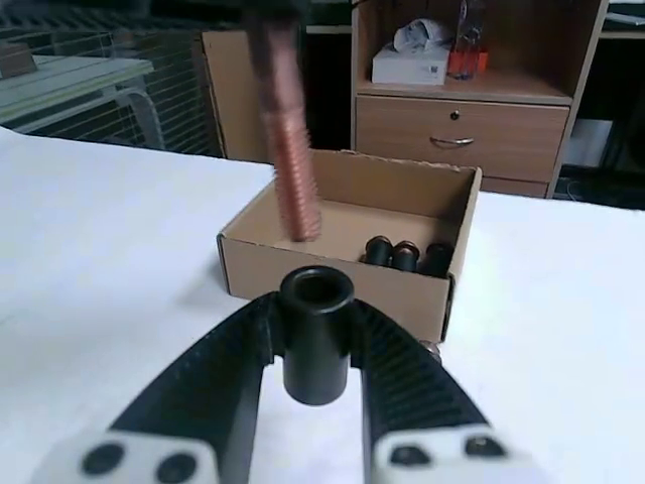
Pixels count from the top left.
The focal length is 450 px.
Which is more close to camera, point column 448, row 150 or point column 137, row 174?
Answer: point column 137, row 174
Which is farther from the spot the photo was taken from, point column 337, row 335 or point column 76, row 158?
Answer: point column 76, row 158
What's the camera's distance to point column 455, row 432 (mm)? Number only.
Answer: 80
From the camera, how far is point column 286, row 200 (mm)? Number only.
Answer: 119
Report the depth value at point column 228, row 236. Give it in mm. Number only.
Answer: 301
Calculate the distance from point column 137, row 174 to point column 337, row 335. Give it in mm. Number only.
Answer: 449
